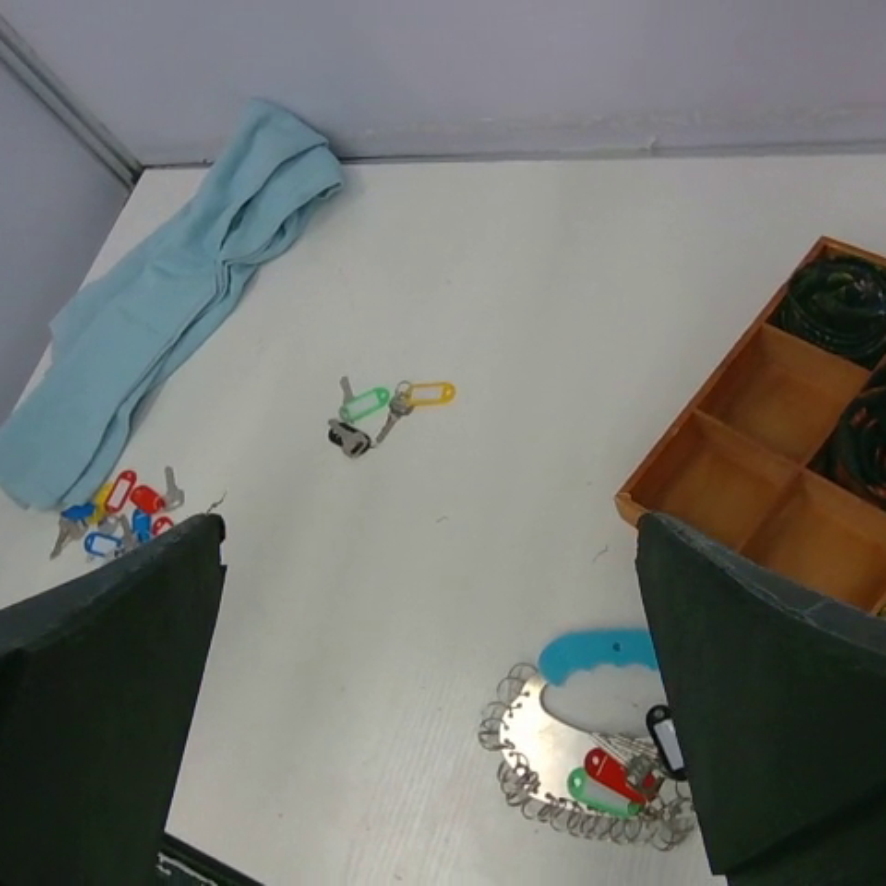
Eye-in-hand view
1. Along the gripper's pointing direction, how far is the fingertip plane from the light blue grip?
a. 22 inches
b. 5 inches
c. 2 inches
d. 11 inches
b
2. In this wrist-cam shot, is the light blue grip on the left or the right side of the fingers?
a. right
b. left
a
